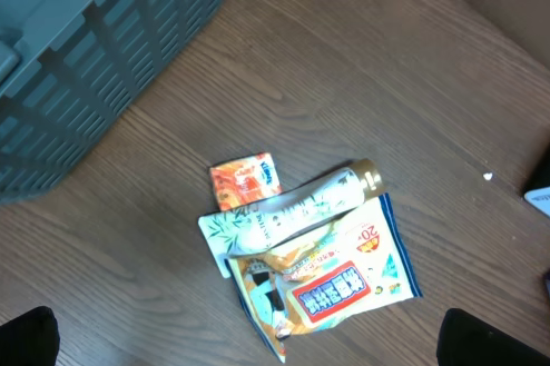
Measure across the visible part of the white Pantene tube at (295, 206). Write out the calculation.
True size ≈ 21.2 cm
Edges: (210, 249), (375, 167)
Size in the image = √((375 - 210)² + (249 - 167)²) = 184 px
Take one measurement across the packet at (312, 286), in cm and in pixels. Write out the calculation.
True size ≈ 20.3 cm
Edges: (247, 314), (404, 248)
Size in the image = √((404 - 247)² + (314 - 248)²) = 170 px
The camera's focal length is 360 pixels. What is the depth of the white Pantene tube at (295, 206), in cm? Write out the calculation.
Distance from the camera = focal length × true size / size in the image = 360 × 21.2 / 184 = 41.5 cm
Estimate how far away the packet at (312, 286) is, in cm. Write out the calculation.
Distance from the camera = focal length × true size / size in the image = 360 × 20.3 / 170 = 43.0 cm
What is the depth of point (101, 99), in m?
0.33
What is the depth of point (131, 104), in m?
0.43
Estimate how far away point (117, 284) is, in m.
0.43
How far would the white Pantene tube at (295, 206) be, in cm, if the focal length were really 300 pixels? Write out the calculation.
Distance from the camera = focal length × true size / size in the image = 300 × 21.2 / 184 = 34.6 cm
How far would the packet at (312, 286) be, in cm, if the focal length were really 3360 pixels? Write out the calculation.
Distance from the camera = focal length × true size / size in the image = 3360 × 20.3 / 170 = 401.2 cm
